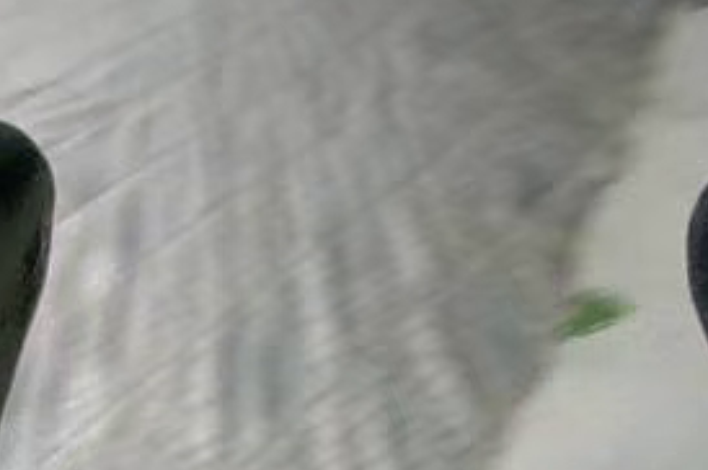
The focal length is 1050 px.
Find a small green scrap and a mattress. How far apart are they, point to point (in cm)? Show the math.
Small green scrap: at (595, 308), depth ≈ 51.7 cm
Mattress: at (332, 107), depth ≈ 92.2 cm
Offset in the image plane ≈ 16.6 cm
Depth offset = 92.2 − 51.7 = 40.5 cm
Total distance = √(offset in the image plane² + depth offset²) = √(16.6² + 40.5²) = 43.8 cm
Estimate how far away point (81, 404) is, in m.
0.64
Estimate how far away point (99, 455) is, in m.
0.61
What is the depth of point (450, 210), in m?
0.78
